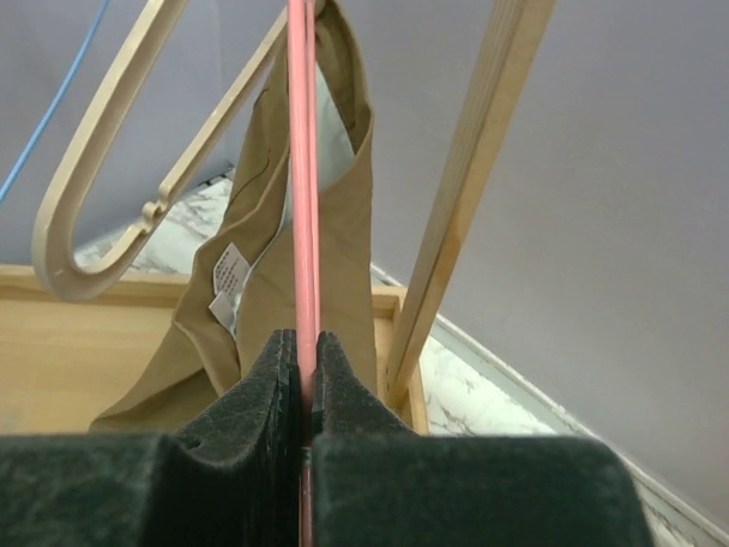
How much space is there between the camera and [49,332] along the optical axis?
0.578 meters

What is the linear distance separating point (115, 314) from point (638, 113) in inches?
22.59

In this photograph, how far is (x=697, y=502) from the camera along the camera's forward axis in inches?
22.12

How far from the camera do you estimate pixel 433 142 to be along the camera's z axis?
1.833ft

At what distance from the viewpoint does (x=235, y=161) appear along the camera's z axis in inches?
33.22

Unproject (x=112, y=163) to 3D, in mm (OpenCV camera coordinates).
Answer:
(-348, -151, 693)

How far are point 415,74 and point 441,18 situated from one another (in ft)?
0.209

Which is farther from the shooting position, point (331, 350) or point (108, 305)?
point (108, 305)

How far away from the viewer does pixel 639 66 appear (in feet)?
1.289

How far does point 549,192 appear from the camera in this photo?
19.56 inches

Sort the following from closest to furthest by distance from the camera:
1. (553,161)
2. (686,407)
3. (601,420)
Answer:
(553,161)
(686,407)
(601,420)

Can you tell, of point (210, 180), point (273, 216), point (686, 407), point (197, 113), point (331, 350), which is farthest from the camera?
point (210, 180)

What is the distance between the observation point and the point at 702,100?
378 millimetres

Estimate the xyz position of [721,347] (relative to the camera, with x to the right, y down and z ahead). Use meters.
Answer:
(0.304, 0.063, 0.461)

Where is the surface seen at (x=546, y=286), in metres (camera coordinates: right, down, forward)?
(0.188, 0.013, 0.555)

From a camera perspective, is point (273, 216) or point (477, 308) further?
point (477, 308)

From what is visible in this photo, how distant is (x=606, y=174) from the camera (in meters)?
0.451

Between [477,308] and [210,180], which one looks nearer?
[477,308]

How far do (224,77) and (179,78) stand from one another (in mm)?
75

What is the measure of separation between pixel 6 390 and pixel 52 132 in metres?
0.306

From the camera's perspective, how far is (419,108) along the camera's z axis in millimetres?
549

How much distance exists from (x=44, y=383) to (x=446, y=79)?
524 mm

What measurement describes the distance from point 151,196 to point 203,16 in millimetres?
269
